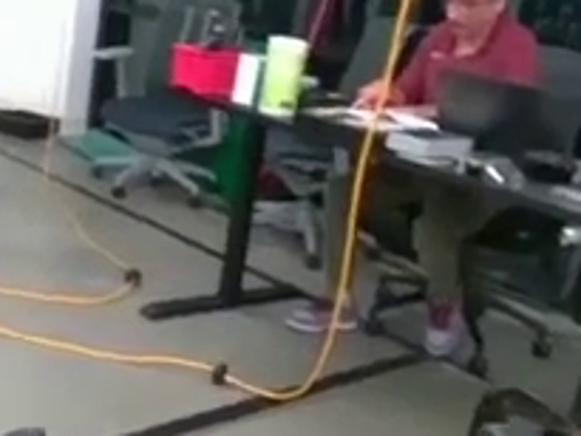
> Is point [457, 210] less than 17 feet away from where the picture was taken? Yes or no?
yes
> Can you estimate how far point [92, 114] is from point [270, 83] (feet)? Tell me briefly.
My estimate is 9.3 feet.
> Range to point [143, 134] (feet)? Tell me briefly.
Close to 15.4 feet.
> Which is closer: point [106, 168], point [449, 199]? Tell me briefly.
Going with point [449, 199].
